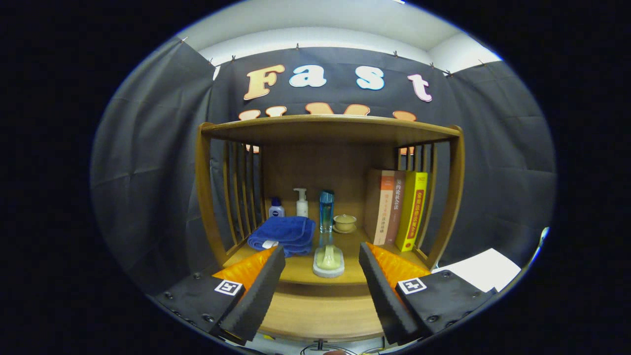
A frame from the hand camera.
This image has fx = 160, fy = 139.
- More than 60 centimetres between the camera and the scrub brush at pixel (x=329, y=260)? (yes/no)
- No.
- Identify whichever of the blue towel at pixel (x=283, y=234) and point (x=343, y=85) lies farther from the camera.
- Point (x=343, y=85).
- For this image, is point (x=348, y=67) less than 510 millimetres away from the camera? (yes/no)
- No.
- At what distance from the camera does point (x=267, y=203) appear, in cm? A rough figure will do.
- 71 centimetres.
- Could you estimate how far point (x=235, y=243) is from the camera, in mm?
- 446 millimetres.
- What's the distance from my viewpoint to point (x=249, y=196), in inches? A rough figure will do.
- 23 inches.
